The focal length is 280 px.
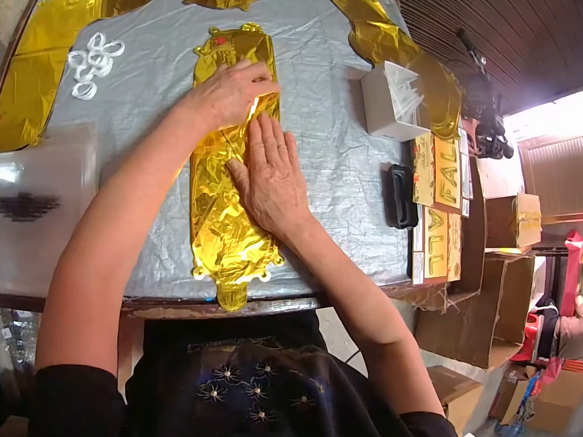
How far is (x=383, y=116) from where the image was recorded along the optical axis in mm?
479

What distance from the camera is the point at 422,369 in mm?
297

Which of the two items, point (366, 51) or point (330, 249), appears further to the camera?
point (366, 51)

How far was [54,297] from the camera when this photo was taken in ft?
0.561

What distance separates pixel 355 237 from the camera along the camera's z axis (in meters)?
0.448

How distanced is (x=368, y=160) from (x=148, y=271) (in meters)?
0.389

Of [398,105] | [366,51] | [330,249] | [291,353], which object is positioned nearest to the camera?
[291,353]

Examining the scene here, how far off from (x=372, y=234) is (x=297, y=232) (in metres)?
0.168

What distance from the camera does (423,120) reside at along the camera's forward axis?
0.457 metres

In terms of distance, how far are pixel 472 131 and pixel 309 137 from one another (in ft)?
4.152

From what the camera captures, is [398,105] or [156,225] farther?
[398,105]

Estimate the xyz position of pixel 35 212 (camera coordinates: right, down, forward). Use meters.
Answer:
(-0.334, -0.009, 0.257)

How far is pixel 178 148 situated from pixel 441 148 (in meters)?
0.480

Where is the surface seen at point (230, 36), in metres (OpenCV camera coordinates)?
(-0.087, -0.305, 0.391)

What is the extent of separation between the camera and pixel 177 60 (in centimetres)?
36.5

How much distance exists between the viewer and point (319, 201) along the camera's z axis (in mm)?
428

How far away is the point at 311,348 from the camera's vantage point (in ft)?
1.077

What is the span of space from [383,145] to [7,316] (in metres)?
1.307

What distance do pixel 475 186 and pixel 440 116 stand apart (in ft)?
2.671

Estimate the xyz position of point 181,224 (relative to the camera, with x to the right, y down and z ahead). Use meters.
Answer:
(-0.145, 0.008, 0.353)

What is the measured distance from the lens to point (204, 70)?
37.4cm

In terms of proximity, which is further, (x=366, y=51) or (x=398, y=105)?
(x=366, y=51)

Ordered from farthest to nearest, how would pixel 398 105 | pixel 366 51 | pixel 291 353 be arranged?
pixel 366 51 > pixel 398 105 > pixel 291 353
